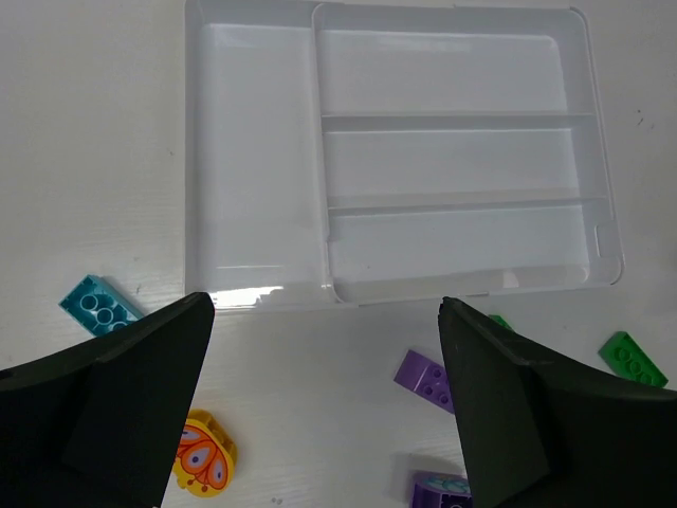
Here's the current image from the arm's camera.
To slide the green brick at pixel column 621, row 354 to the horizontal centre of the photo, which way should it move, left or right?
left
To close the horizontal gap between the green brick at pixel column 621, row 354 and the gripper by moving only the gripper, should it be shifted left or right?
right
